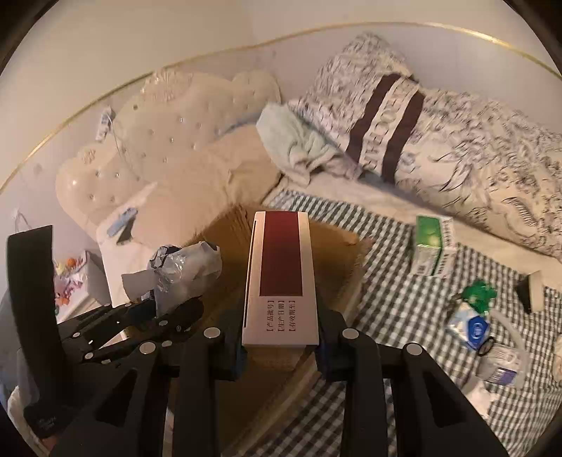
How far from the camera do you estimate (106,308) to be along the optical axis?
143 mm

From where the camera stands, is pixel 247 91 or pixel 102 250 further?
pixel 247 91

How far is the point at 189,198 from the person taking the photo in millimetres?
499

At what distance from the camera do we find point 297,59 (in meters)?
1.085

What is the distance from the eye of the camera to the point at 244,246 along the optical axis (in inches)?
15.11

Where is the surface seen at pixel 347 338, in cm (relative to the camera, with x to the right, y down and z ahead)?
(2.5, 3.8, 7.2)

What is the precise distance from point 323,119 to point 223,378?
575mm

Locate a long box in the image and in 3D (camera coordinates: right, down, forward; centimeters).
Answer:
[281, 277], at (0.0, 1.8, 9.4)

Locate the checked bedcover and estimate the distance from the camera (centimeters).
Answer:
(385, 282), 34.3 centimeters

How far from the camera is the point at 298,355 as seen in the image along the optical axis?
8.4 cm

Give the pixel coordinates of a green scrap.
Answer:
(480, 289)

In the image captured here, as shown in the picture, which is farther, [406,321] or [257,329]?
[406,321]

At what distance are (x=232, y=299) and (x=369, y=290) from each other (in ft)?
0.811

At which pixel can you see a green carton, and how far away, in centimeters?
(433, 246), 28.3 centimeters

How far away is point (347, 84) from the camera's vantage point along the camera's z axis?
532mm

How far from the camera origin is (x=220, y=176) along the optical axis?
21.83 inches

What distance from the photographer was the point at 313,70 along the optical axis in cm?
108.3

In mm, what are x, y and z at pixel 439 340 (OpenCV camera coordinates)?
(242, 158, 237)

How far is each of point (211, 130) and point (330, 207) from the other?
3.183 ft

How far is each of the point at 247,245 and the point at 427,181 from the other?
1.271 ft

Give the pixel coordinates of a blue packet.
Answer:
(471, 325)

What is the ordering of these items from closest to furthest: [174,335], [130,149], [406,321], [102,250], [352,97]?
[174,335], [406,321], [352,97], [102,250], [130,149]
